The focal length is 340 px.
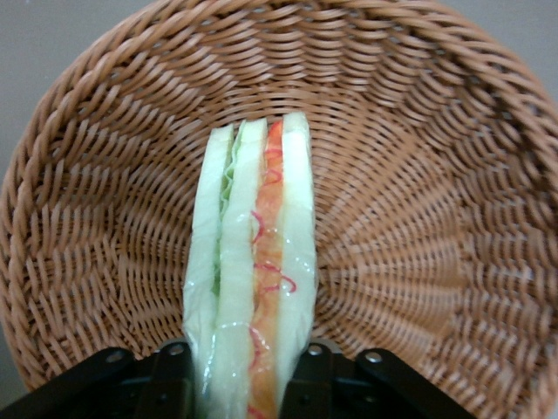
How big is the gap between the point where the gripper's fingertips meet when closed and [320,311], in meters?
0.06

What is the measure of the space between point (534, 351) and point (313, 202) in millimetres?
147

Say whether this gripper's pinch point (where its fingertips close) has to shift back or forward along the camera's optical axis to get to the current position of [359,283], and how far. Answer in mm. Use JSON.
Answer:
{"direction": "forward", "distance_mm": 44}

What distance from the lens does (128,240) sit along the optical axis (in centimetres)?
20.6

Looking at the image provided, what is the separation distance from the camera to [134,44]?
0.482ft

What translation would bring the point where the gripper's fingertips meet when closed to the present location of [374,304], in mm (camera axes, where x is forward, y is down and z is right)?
(47, 4, 70)

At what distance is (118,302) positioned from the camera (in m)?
0.21

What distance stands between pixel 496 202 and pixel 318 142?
0.10 meters

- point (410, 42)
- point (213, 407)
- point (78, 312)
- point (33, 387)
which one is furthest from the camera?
point (78, 312)

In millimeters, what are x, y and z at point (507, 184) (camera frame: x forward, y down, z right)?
(173, -15, 117)

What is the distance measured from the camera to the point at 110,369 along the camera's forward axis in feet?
0.34

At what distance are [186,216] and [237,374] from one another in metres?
0.12

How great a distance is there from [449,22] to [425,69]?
0.072 feet

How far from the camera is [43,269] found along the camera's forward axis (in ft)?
0.57

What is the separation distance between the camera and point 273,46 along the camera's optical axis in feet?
0.55

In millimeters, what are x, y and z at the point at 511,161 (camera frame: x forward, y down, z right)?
(166, -26, 114)

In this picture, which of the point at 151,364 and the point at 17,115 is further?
the point at 17,115

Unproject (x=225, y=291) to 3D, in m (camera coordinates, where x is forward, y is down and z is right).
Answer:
(0.117, 0.027, -0.019)

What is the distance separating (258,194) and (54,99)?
0.342 ft

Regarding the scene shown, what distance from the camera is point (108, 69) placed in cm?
14.9

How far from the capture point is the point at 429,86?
16.8cm

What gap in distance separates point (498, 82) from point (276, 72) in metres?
0.10

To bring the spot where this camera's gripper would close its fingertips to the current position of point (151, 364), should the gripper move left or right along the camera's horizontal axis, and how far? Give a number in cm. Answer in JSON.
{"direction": "left", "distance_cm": 3.0}

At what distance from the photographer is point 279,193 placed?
0.439 feet

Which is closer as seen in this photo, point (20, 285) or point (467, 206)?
point (20, 285)

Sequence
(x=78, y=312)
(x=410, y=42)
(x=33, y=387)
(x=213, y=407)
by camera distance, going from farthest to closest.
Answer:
1. (x=78, y=312)
2. (x=33, y=387)
3. (x=410, y=42)
4. (x=213, y=407)

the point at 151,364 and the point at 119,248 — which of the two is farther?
the point at 119,248
